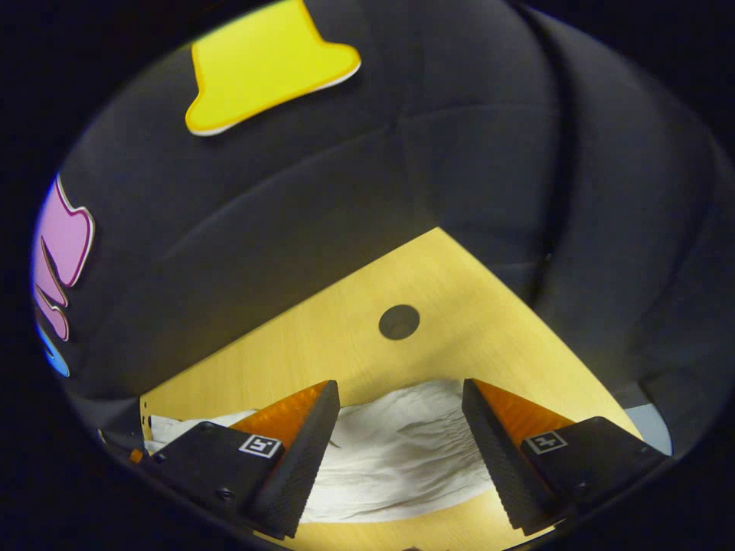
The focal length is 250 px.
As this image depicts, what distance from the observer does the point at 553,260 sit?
0.405m

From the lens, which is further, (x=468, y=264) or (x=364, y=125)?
(x=468, y=264)

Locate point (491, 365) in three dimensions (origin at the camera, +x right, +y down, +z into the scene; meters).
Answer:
(0.145, 0.122, 0.245)

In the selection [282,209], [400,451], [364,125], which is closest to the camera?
[400,451]

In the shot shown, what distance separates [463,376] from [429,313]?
0.116 metres

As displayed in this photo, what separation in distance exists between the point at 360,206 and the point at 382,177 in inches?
2.36

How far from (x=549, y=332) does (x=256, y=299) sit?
0.467m

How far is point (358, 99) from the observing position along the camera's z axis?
0.217 meters

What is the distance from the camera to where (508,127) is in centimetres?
30.3

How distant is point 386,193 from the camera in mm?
355

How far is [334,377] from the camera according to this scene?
31.6 centimetres

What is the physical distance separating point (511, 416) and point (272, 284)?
1.318 ft

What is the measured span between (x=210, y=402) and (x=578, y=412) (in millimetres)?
607

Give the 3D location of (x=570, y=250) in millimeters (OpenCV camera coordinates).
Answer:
(400, -61, 364)

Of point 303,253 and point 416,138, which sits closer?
point 416,138

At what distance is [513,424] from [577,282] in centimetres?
48.8

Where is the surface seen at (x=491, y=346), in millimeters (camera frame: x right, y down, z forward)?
(152, 100, 262)

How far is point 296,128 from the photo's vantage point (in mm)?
226

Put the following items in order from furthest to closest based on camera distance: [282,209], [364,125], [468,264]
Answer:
1. [468,264]
2. [282,209]
3. [364,125]

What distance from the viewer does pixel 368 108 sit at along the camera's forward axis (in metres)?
0.231

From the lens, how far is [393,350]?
12.41 inches

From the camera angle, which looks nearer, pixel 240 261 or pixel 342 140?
pixel 342 140

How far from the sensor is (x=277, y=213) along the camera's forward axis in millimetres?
312
